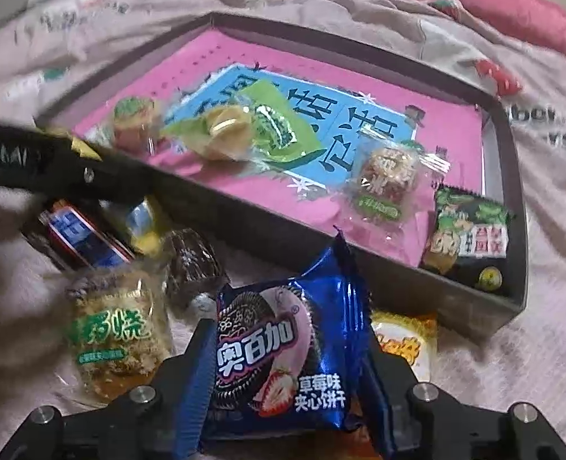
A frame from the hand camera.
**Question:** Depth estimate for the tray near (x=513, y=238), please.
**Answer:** As far as I can tell, the tray near (x=513, y=238) is 15.7cm from the camera.

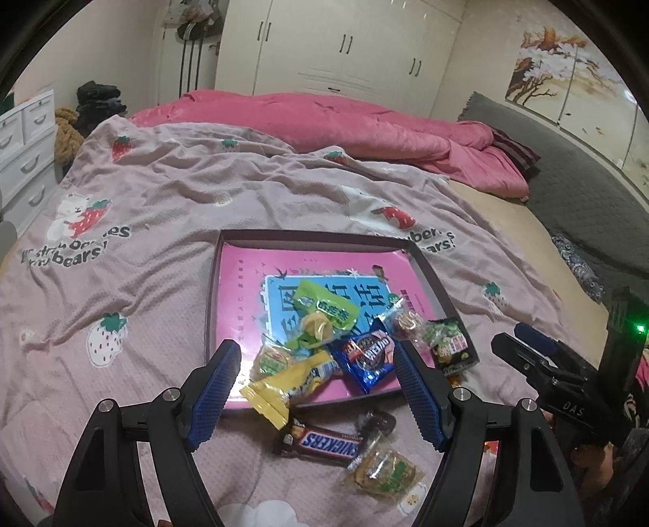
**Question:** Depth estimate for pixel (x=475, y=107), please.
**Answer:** As far as I can tell, pixel (x=475, y=107) is 144.1cm from the camera.

